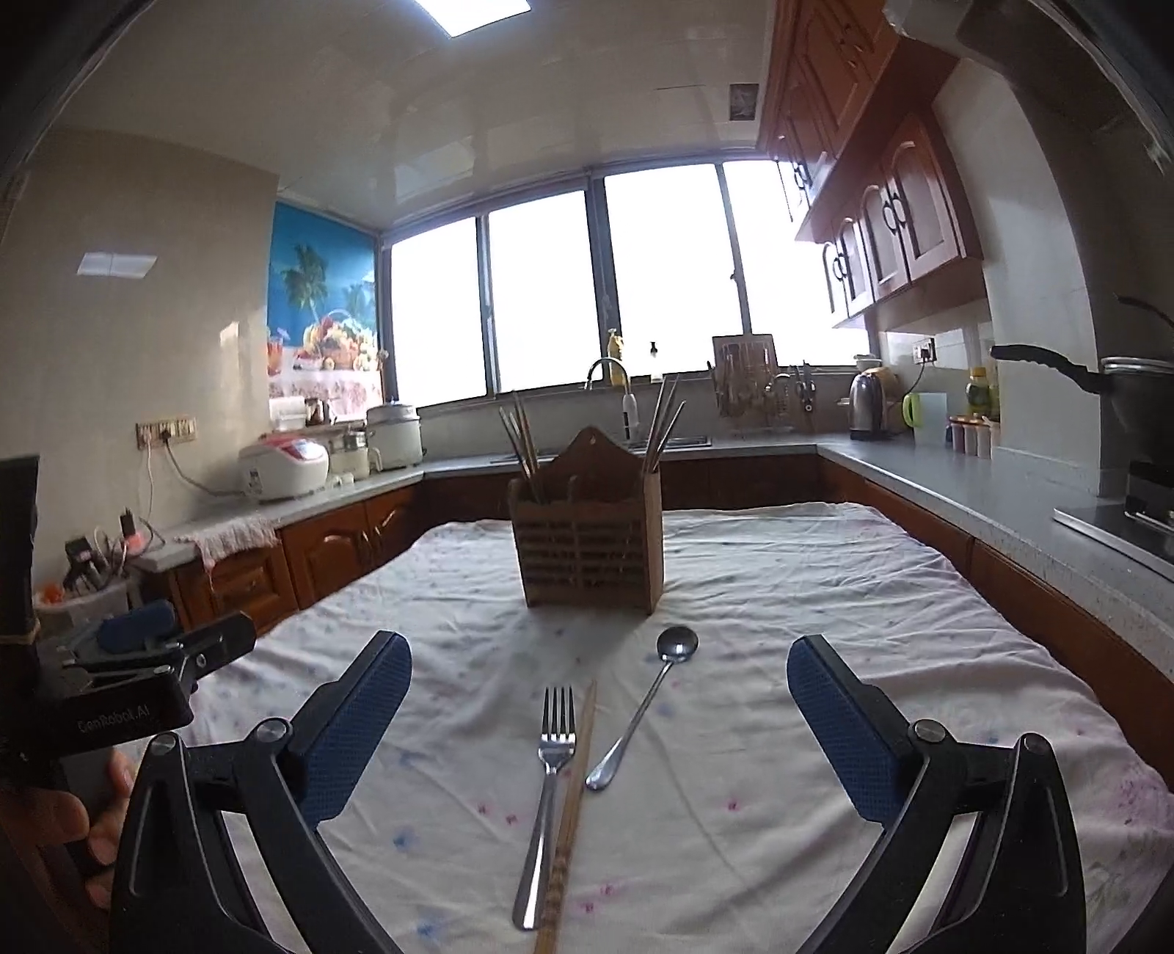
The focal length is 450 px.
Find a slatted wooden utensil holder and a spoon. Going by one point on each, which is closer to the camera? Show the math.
Slatted wooden utensil holder: at (593, 544), depth ≈ 45.1 cm
Spoon: at (679, 641), depth ≈ 35.9 cm
Comparison: 35.9 < 45.1
Closer: spoon
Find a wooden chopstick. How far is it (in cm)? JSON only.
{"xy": [588, 713], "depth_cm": 29.3}
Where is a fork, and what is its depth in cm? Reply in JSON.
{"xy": [556, 743], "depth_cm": 26.1}
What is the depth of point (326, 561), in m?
1.17
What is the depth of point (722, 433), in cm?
192.6
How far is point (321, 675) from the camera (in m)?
0.34
